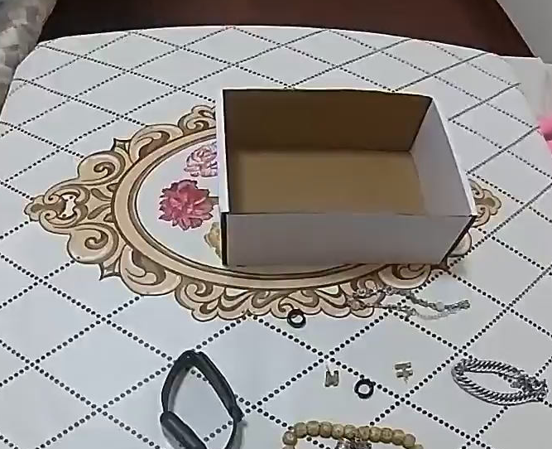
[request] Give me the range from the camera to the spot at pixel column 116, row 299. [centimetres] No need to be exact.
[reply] 36 cm.
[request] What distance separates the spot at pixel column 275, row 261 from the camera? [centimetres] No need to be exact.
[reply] 37 cm.
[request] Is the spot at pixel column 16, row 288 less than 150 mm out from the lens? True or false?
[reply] False.
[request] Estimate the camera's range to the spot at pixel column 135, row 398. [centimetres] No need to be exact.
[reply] 32 cm.
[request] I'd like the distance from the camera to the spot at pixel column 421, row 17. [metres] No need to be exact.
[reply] 1.36 m.
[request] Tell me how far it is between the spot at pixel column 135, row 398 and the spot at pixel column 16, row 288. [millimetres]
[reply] 132 mm.
